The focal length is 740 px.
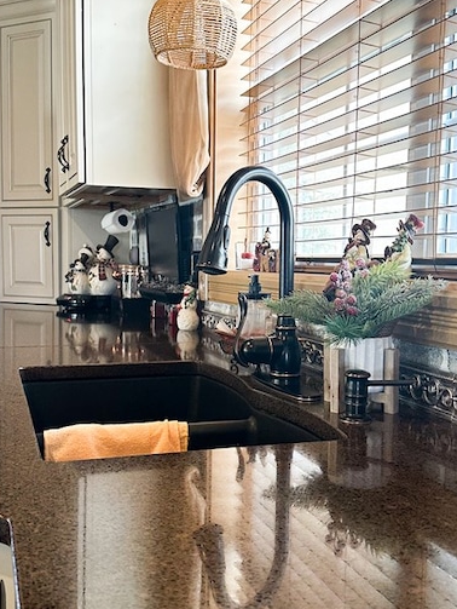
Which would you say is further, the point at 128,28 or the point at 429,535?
the point at 128,28

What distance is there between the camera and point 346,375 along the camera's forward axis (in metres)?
1.17

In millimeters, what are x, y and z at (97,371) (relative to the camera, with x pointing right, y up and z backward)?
(-309, -157, -1729)

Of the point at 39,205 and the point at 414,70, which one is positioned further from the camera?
the point at 39,205

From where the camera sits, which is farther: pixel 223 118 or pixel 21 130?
pixel 21 130

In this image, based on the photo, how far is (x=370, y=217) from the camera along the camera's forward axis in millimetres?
1665

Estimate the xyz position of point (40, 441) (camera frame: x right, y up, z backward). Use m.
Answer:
(-0.37, -0.27, -1.46)

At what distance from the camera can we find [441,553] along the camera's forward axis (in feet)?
2.05

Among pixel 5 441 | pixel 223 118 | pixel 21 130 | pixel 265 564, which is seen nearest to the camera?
pixel 265 564

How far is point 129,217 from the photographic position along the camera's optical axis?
3425 millimetres

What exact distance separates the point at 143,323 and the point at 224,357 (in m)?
1.06

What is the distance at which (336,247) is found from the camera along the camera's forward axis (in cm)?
194

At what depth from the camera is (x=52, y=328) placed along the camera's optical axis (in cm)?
260

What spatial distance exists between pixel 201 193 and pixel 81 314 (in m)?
0.93

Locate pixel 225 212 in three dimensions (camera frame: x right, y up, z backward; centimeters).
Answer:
(-1, 17, -136)

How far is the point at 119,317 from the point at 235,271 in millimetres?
952

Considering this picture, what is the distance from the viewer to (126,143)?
2.64m

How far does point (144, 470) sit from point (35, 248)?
3.10m

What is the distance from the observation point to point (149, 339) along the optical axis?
7.48 feet

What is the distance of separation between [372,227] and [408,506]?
0.74m

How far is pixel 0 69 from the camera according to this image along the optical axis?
12.3 ft

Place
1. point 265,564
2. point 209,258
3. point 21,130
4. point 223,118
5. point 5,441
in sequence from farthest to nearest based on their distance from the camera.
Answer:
point 21,130
point 223,118
point 209,258
point 5,441
point 265,564

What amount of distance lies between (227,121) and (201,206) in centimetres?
32
